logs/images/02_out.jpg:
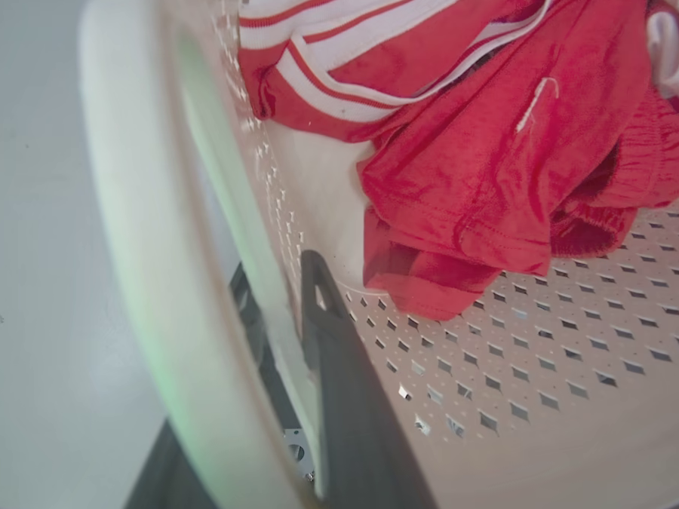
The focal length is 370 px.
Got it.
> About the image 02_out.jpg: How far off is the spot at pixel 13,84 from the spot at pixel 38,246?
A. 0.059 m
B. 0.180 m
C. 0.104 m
B.
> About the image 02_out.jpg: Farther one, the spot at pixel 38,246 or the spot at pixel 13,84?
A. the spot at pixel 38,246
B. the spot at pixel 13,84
A.
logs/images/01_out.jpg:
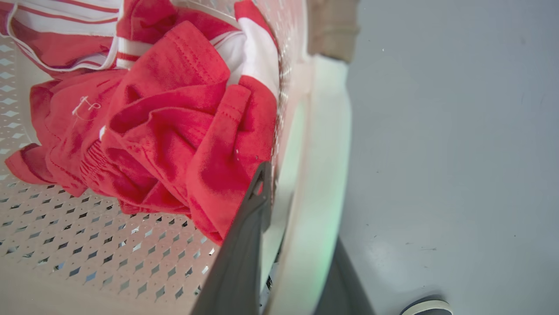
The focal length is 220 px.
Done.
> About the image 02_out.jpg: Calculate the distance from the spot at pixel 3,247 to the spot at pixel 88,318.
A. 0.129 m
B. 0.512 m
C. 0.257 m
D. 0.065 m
A.
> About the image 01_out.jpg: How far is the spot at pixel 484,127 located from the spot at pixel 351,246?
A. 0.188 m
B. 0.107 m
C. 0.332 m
C.
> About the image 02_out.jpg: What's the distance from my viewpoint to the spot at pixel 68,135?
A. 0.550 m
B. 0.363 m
B.
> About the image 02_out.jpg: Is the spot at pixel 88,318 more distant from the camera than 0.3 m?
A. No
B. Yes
B.
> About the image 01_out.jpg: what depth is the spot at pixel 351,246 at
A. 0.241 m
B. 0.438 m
B.
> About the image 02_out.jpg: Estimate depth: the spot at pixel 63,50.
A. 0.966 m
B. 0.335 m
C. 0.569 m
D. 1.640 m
B.
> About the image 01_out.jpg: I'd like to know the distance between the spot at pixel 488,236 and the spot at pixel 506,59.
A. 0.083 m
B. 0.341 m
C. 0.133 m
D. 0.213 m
B.
